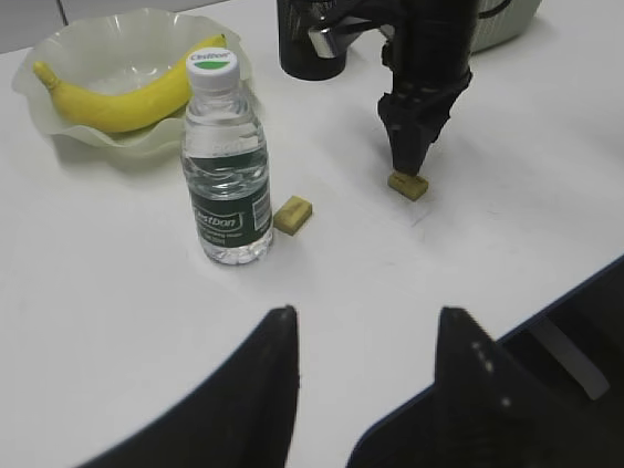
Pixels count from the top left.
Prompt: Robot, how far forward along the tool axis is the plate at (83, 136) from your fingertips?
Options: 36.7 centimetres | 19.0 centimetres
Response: 36.7 centimetres

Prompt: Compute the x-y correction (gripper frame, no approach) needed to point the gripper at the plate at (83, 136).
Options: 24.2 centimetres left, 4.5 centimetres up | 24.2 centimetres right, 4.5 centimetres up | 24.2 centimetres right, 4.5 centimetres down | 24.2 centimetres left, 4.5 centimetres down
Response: 24.2 centimetres left, 4.5 centimetres down

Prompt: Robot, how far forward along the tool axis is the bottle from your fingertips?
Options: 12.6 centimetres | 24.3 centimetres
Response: 24.3 centimetres

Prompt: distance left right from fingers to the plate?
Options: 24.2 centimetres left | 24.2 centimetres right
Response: 24.2 centimetres left

